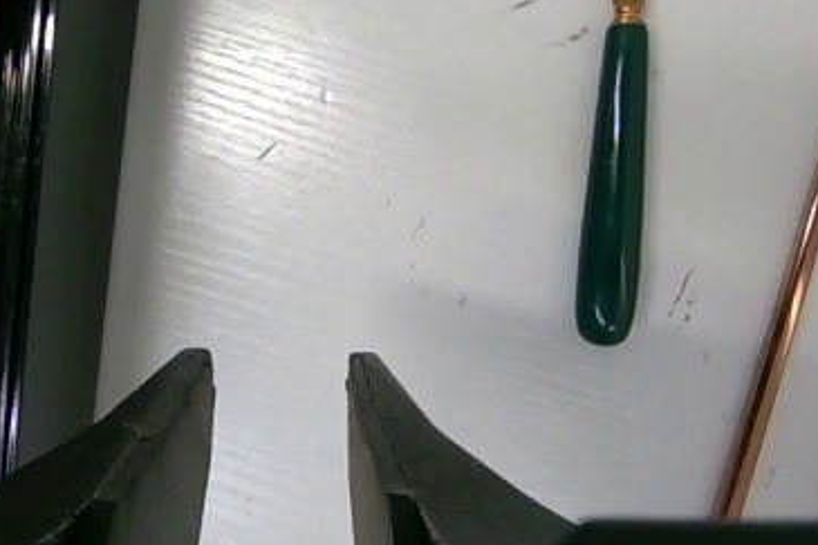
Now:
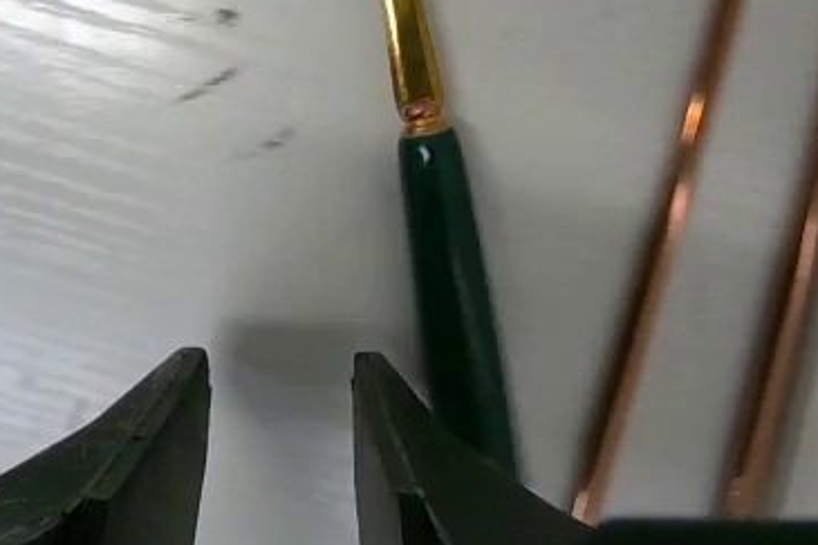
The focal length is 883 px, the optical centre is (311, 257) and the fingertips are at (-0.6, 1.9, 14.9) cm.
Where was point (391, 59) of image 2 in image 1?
out of view
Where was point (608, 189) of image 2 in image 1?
[770, 74]
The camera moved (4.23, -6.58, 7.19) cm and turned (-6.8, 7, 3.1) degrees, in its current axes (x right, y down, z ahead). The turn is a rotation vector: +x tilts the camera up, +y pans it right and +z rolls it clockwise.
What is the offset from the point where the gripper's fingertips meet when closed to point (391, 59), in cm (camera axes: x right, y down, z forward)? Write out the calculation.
Match in image 1: out of view, so can't triangulate
Depth ≈ 14.4 cm
Right of the camera = (x − centre x) × depth / focal length = (391 − 311) × 14.4 / 883 = 1.3 cm
Down from the camera = (y − centre y) × depth / focal length = (59 − 257) × 14.4 / 883 = -3.2 cm
Offset = (right, down, depth) − fingertips = (1.3, -3.2, 14.4) − (-0.6, 1.9, 14.9) = (1.9, -5.1, -0.5) cm
Between the fingers? no
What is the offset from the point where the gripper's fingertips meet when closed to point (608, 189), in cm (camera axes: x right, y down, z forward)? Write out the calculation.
Match in image 1: (770, 74)
Lens distortion: small
Without the rotation = (770, 74) rotated by (6.8, -7, -3.1) degrees = (640, -47)
Parallax in y = -47 − 189 = -236 px
Pixels from centre = -47 − 257 = -304 px
Depth = (focal length × move down − pixels from centre × move ahead) / parallax = (883 × (-6.58) − (-304) × 7.19) / (-236) = (-5810.14 − (-2185.76)) / (-236) = -3624.38 / (-236) = 15.4 cm
Right of the camera = (x − centre x) × depth / focal length = (608 − 311) × 15.4 / 883 = 5.2 cm
Down from the camera = (y − centre y) × depth / focal length = (189 − 257) × 15.4 / 883 = -1.2 cm
Offset = (right, down, depth) − fingertips = (5.2, -1.2, 15.4) − (-0.6, 1.9, 14.9) = (5.8, -3.1, 0.5) cm
Between the fingers? no
